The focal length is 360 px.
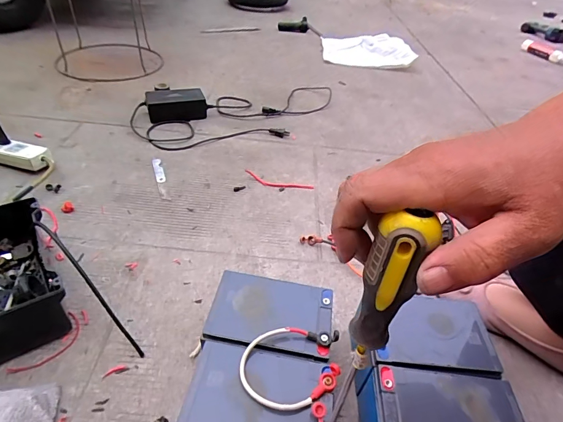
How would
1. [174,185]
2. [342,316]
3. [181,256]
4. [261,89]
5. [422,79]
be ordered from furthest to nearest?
[422,79], [261,89], [174,185], [181,256], [342,316]

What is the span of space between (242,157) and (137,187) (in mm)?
250

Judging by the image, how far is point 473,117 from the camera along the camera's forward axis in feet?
3.649

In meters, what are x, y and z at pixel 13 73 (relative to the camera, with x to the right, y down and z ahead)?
(-0.856, -0.439, 1.138)

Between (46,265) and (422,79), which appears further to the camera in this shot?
(422,79)

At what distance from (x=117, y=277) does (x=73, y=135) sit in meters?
0.484

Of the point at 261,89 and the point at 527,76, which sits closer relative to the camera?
the point at 261,89

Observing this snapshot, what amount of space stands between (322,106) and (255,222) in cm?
53.4

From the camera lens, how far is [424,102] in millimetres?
1169

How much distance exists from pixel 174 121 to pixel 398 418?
0.847m

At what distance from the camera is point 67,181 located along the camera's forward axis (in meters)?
0.747

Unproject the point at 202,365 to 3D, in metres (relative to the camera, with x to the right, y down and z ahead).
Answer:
(-0.084, 0.166, 0.381)

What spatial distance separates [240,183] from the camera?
77.2 centimetres

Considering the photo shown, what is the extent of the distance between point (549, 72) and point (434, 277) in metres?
1.868

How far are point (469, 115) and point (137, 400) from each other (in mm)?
1154

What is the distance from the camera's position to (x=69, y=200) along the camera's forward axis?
0.698 metres

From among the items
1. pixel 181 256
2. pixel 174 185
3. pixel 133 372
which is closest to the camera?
pixel 133 372

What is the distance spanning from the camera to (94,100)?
1022mm

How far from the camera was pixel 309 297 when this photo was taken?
18.13 inches

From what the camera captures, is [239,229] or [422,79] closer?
[239,229]

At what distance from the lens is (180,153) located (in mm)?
847

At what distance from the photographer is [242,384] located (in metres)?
0.370

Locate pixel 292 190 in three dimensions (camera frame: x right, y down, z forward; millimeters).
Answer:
(24, -45, 771)
